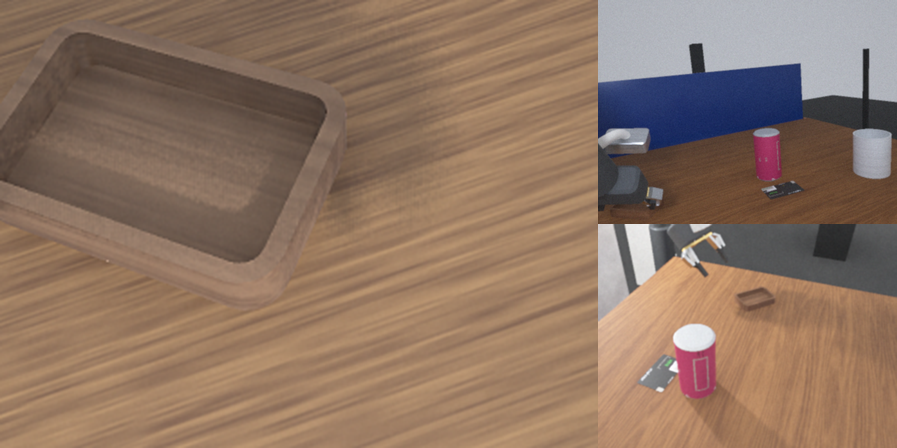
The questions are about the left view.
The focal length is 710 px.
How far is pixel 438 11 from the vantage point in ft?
0.780

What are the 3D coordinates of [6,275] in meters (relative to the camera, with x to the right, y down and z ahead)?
(-0.083, 0.015, 0.198)

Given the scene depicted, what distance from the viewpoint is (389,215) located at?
20.2cm

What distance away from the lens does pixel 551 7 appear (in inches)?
9.29

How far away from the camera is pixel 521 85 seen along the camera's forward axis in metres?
0.222

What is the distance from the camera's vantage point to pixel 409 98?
0.221m

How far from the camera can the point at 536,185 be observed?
0.671 feet

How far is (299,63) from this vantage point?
0.230 meters

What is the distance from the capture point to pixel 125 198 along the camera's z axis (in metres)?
0.205

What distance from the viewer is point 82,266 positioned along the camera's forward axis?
0.198 meters

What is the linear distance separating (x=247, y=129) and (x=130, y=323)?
0.068 metres

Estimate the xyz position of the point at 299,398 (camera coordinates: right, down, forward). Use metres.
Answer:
(0.000, 0.044, 0.178)

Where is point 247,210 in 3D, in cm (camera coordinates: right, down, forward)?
(-1.5, -0.4, 20.1)
